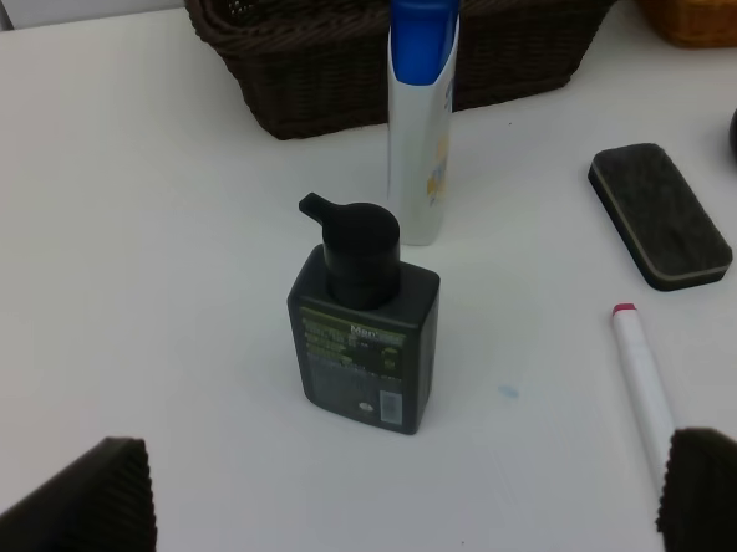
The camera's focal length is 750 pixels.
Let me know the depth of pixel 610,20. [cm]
62.4 centimeters
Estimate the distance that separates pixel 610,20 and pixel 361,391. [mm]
420 millimeters
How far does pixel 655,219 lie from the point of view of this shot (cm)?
47.2 centimeters
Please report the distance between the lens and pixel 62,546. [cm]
9.0 centimeters
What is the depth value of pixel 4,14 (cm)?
61.2 centimeters
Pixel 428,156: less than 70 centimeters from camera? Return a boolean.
true
